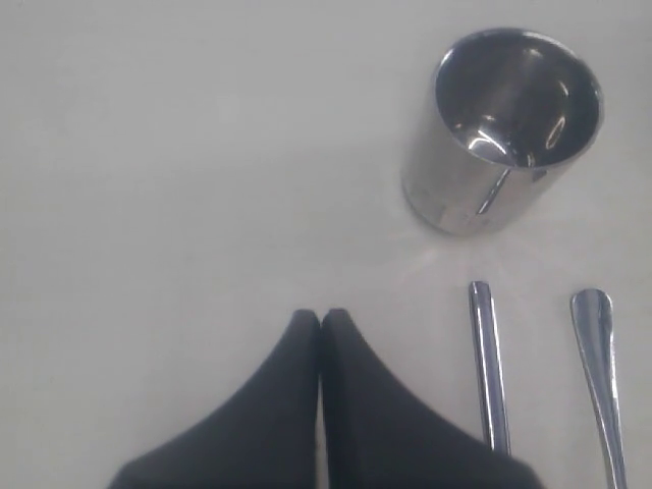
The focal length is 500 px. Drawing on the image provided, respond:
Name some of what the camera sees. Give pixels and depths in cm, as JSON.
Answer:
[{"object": "shiny steel cup", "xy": [504, 133], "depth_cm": 27.4}]

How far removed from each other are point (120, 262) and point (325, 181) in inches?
4.67

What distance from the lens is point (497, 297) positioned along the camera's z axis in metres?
0.260

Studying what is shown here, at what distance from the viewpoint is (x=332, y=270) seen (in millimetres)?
266

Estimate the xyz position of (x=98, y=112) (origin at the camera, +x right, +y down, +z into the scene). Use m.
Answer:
(-0.136, -0.066, 0.304)

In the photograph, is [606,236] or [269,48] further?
[269,48]

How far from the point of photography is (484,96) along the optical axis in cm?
25.8

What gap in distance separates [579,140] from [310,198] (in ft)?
0.448

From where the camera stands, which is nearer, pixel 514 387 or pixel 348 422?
pixel 348 422

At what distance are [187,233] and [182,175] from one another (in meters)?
0.037

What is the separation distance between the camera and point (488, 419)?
234 mm

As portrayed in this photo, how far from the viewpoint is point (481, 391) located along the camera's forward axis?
0.241 metres

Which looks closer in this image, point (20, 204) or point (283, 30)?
point (20, 204)

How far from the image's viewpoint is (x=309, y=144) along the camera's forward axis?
297mm

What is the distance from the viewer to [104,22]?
13.05 inches

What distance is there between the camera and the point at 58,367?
244mm

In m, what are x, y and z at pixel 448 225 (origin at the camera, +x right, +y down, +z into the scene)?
(0.064, 0.002, 0.259)

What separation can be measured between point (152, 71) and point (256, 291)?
160mm
